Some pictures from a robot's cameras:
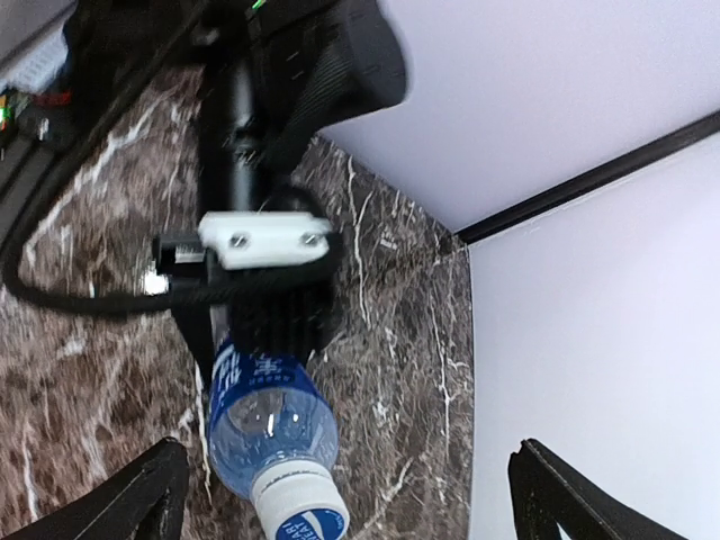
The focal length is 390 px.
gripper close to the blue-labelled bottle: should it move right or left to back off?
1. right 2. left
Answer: 1
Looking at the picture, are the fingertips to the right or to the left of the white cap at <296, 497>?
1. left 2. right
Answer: 2
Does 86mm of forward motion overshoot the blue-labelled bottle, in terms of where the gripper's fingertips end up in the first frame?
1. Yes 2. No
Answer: 1
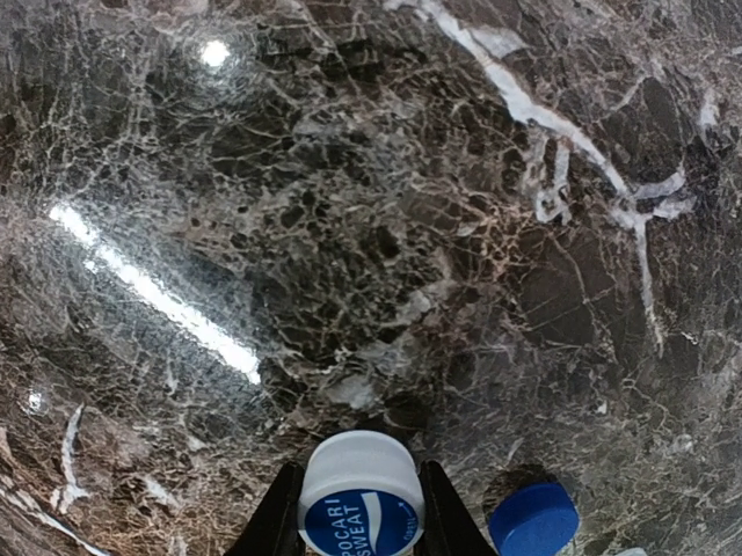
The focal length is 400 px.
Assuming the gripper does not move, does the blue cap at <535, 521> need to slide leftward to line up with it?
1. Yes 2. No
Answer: 1
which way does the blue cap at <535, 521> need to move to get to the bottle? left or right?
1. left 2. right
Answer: 1
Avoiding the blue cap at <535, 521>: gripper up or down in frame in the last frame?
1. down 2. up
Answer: 2
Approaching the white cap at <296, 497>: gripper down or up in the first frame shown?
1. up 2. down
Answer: 2
